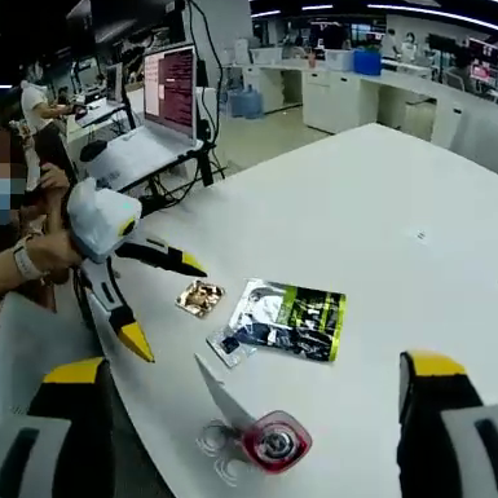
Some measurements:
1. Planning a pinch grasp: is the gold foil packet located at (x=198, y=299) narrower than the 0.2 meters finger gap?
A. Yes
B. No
A.
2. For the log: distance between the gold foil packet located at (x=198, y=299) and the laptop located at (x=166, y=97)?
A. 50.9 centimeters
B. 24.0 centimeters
A.
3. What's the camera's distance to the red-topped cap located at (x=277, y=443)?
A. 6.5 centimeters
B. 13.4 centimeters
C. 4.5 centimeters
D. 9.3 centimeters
B.
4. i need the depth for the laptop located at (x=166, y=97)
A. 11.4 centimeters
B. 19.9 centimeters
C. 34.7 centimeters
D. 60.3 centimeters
D.
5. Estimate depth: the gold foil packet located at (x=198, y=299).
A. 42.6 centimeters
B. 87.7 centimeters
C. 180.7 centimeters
A.
